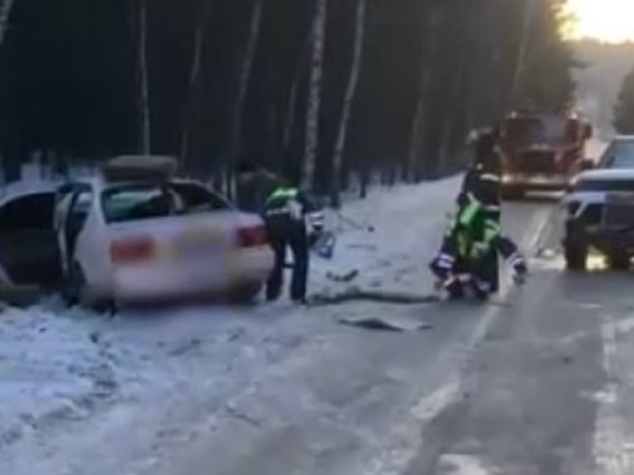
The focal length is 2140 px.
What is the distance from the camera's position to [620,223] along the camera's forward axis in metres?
28.5

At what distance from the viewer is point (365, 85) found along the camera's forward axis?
65.5 meters

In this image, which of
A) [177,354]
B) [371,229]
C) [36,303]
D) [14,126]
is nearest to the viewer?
[177,354]

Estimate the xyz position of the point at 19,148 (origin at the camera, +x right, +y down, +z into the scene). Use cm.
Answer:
(-776, -233, 5595)

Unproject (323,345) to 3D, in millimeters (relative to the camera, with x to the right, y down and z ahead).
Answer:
(60, 932, 18560)

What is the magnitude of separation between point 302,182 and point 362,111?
88.7 ft

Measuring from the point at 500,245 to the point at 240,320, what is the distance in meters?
4.89

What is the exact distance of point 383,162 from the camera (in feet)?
235

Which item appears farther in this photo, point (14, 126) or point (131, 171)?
point (14, 126)

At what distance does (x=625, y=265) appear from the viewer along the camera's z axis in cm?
2971

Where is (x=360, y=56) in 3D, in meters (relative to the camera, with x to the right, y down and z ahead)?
(1.12, -4.63, 54.56)

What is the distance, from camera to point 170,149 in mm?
56153

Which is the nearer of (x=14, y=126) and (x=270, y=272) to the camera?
(x=270, y=272)

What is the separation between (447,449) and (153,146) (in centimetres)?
4349

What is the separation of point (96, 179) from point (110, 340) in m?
3.89

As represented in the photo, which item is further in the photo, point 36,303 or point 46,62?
point 46,62

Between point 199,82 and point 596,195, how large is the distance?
2568 centimetres

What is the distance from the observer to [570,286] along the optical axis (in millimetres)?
25755

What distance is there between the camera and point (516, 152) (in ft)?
185

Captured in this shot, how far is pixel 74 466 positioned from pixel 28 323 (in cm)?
742

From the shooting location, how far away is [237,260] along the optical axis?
69.7 feet

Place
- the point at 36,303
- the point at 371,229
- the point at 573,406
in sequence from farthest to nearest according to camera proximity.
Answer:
the point at 371,229 → the point at 36,303 → the point at 573,406

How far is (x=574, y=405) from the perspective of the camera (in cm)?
1468
